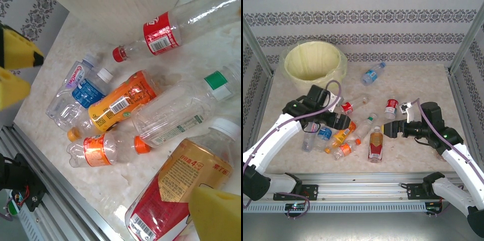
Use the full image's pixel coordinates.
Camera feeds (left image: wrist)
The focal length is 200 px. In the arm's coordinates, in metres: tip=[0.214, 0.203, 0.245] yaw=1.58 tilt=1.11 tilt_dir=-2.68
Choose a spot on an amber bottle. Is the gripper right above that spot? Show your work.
Amber bottle: at (171, 200)
Spot straight below the gripper: (213, 214)
Error right in the picture ≈ -0.026 m
Error up in the picture ≈ 0.013 m
Picture right, in the arm's axes = (cos(yaw), sin(yaw)) = (cos(1.58), sin(1.58)) = (-0.009, 1.000)
Picture up, in the arm's axes = (-sin(yaw), cos(yaw)) = (-1.000, -0.009)
Move = error right × picture right + error up × picture up = -0.026 × (-0.009, 1.000) + 0.013 × (-1.000, -0.009) = (-0.013, -0.026) m
Goal = tip + move = (0.214, 0.203) + (-0.013, -0.026) = (0.201, 0.177) m
Distance to move = √((-0.013)² + (-0.026)²) = 0.029 m
Lined up (within 0.02 m)? 0.029 ≥ 0.02, so no
